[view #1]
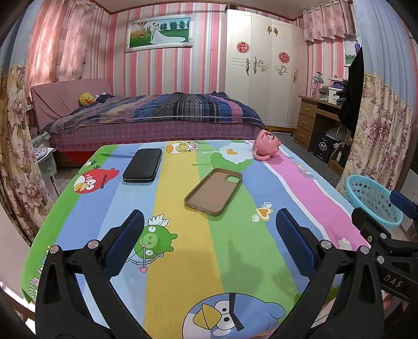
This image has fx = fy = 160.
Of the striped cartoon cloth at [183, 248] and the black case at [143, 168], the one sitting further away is the black case.
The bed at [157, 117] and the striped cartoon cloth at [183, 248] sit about 1.07 m from each other.
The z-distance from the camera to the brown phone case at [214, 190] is 0.33 m.
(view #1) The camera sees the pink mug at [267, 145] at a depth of 0.46 m.
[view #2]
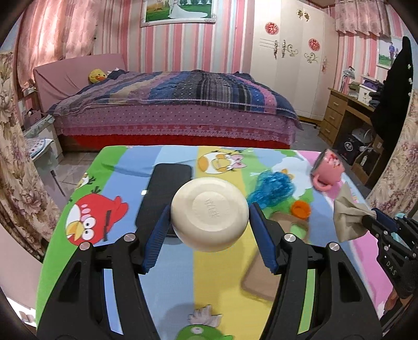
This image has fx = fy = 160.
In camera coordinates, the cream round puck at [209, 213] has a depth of 0.10 m.
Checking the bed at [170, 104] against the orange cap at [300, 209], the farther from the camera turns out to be the bed.
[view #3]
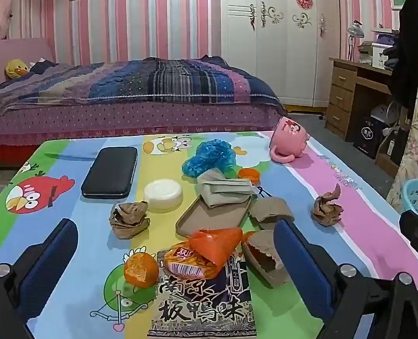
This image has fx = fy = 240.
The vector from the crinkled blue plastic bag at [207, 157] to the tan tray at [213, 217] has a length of 0.12 m.
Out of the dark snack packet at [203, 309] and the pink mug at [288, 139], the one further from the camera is the pink mug.
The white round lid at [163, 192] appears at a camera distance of 0.35 m.
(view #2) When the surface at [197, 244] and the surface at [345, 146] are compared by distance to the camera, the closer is the surface at [197, 244].
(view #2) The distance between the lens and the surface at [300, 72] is 1.88 m.
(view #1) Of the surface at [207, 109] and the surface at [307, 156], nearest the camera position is the surface at [207, 109].
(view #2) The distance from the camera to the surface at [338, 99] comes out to 1.43 m.
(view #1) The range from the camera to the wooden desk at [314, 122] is 1.76 m.
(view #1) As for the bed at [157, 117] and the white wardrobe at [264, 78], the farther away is the white wardrobe.
